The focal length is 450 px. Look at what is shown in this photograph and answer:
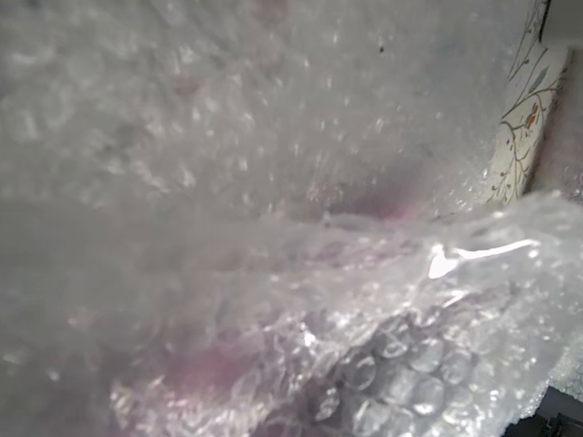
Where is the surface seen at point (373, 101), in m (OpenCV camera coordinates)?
(0.026, -0.034, 0.147)

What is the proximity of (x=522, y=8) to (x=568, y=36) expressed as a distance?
1.64 inches

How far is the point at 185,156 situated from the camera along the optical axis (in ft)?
0.329

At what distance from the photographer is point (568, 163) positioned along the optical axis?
0.992ft

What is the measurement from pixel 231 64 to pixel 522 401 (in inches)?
5.01

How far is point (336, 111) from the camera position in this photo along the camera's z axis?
0.442 ft

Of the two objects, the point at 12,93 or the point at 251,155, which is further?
the point at 251,155

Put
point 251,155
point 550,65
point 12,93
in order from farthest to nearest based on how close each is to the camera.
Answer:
point 550,65
point 251,155
point 12,93

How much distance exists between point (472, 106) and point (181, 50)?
159mm

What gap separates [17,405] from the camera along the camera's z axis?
0.087 metres

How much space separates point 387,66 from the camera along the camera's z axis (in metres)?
0.147

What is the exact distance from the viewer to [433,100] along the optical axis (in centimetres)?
17.8

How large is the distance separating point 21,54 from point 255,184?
0.059 metres

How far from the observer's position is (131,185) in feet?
0.304

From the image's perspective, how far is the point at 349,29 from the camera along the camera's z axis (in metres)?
0.128

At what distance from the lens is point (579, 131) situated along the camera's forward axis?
295 millimetres

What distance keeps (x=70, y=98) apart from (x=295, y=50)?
56 mm

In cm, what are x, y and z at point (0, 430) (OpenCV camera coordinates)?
(-5.7, 3.9, 8.6)

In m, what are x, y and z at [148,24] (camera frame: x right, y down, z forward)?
(-0.026, -0.033, 0.086)

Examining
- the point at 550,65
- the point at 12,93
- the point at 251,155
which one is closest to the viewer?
the point at 12,93

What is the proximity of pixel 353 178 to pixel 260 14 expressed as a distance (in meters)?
0.063

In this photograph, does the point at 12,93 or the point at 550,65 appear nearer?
the point at 12,93
